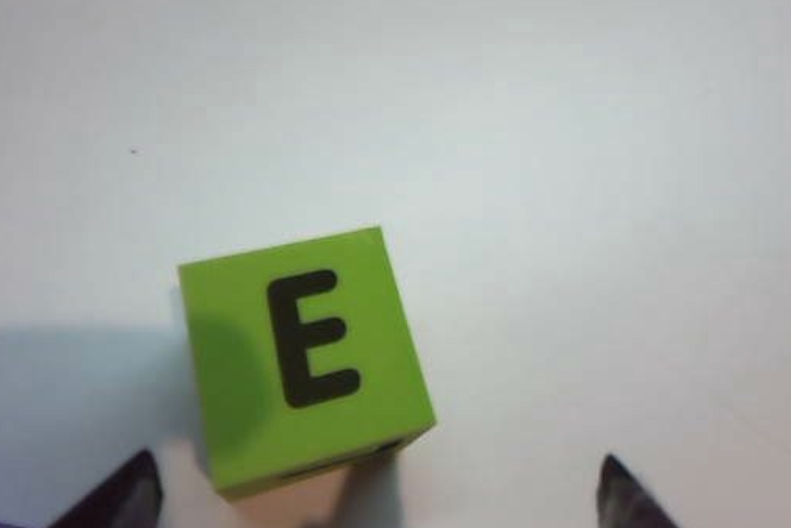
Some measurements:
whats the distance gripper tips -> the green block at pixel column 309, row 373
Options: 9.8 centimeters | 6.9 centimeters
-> 6.9 centimeters
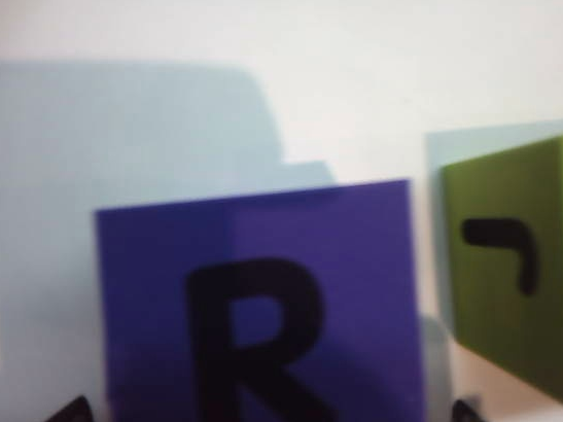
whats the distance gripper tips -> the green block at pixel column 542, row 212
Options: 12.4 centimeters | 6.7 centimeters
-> 6.7 centimeters
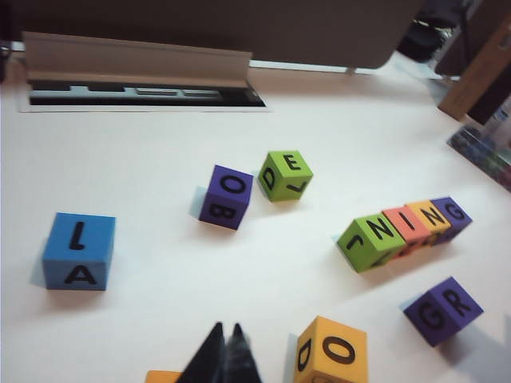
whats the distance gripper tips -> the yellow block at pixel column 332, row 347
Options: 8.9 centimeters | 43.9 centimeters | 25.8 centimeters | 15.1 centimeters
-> 25.8 centimeters
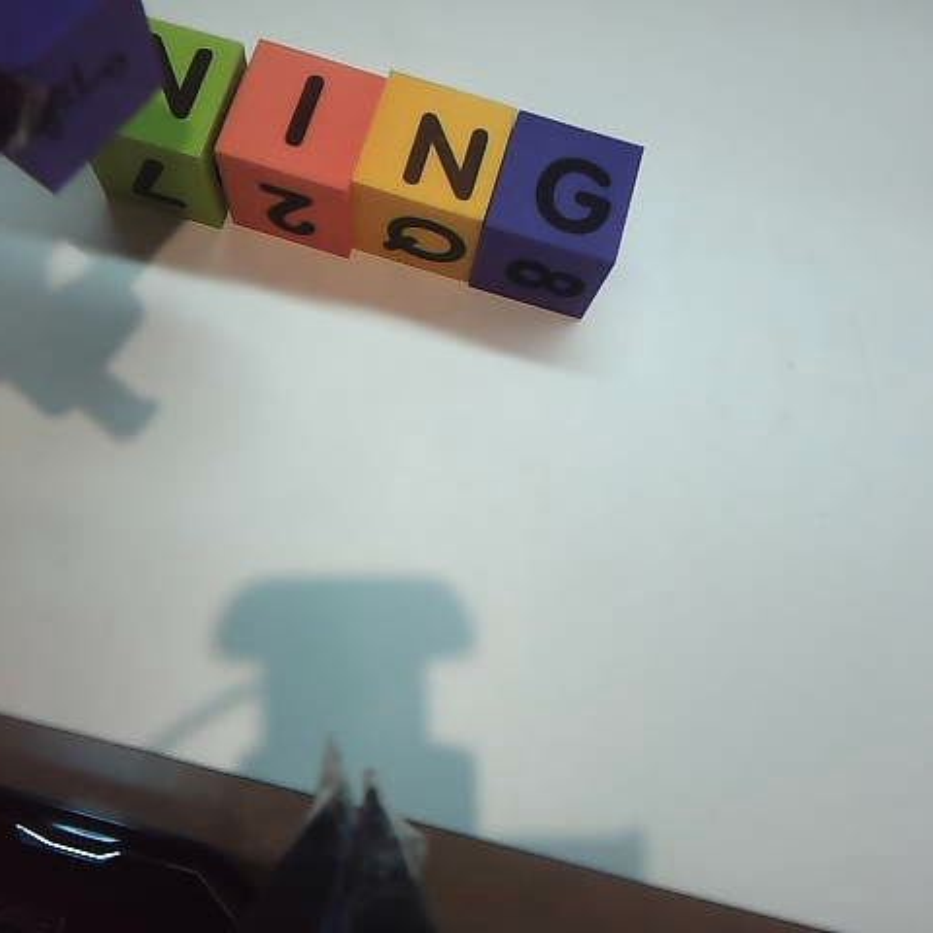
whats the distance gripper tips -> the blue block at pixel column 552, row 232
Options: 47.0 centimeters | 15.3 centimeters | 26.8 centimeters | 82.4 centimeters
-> 26.8 centimeters
